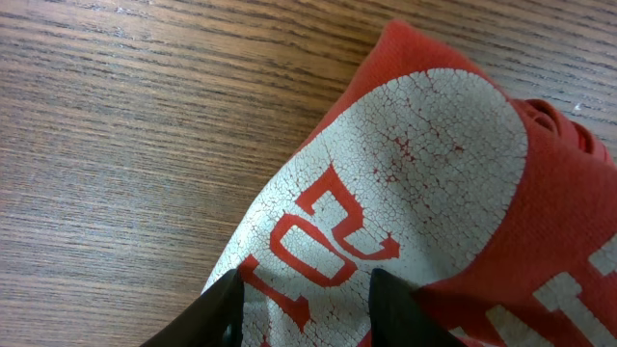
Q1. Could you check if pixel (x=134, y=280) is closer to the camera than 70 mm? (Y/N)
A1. N

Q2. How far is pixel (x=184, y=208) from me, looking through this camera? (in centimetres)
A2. 10.9 cm

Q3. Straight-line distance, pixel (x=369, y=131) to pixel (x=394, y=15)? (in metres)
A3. 0.039 m

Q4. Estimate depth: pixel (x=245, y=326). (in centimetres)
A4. 9.8 cm

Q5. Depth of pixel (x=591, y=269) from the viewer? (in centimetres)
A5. 6.9 cm

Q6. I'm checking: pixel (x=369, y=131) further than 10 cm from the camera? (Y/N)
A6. N

